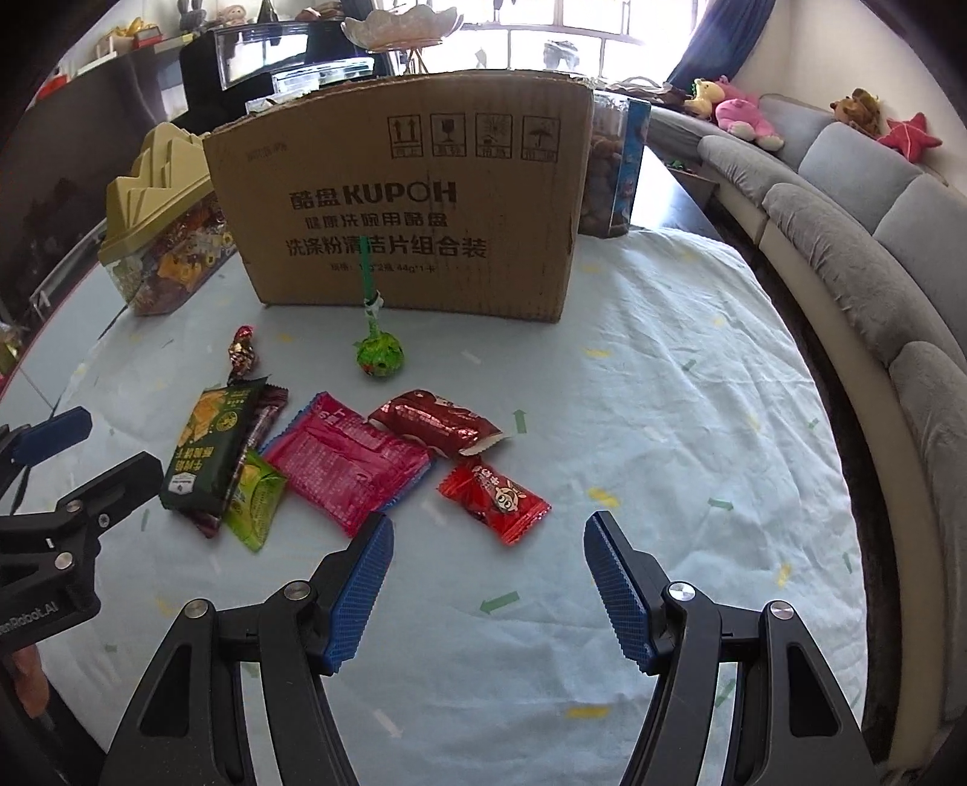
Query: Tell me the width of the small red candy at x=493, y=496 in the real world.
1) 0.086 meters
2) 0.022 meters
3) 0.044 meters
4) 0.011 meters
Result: 2) 0.022 meters
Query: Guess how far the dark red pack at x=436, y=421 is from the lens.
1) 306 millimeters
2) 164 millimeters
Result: 2) 164 millimeters
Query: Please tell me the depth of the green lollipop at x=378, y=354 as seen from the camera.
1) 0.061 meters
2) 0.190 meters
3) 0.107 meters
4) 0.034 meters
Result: 2) 0.190 meters
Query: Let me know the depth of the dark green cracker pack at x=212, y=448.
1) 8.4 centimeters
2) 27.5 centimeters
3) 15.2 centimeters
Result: 3) 15.2 centimeters
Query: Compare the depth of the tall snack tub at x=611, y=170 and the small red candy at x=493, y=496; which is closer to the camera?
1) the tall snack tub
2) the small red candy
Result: 2) the small red candy
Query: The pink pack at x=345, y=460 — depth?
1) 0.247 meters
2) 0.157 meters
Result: 2) 0.157 meters
